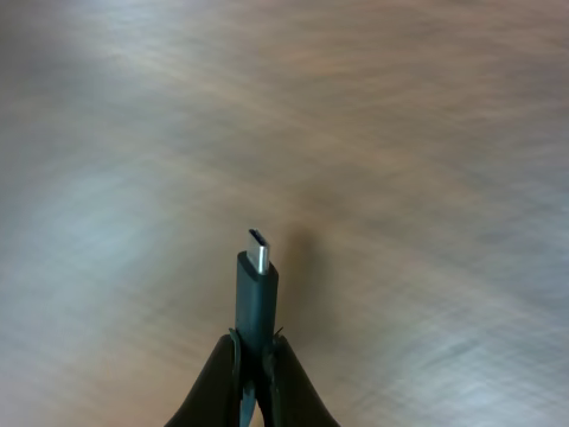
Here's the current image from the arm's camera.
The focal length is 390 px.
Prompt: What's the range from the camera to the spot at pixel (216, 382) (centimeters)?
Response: 6.7 cm.

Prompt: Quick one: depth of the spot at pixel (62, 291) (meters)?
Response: The camera is 0.112 m from the spot at pixel (62, 291).

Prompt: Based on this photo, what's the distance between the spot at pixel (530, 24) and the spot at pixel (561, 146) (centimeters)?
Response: Roughly 2.5 cm.

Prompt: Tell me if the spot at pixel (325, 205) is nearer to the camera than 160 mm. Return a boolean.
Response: true

